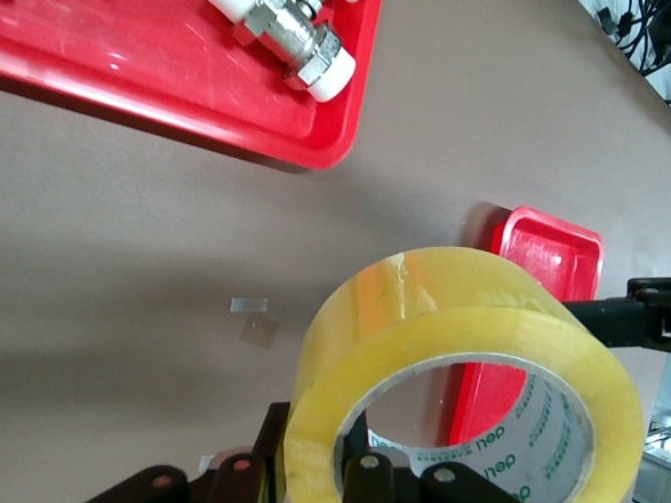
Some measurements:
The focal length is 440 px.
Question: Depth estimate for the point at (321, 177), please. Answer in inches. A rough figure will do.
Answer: 15 inches

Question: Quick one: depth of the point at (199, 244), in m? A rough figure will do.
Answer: 0.33 metres

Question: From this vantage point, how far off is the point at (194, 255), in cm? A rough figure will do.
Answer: 33 centimetres

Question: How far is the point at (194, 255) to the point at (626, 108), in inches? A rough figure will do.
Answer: 29 inches

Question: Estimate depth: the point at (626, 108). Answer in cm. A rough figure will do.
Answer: 70 centimetres

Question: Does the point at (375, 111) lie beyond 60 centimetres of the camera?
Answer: no

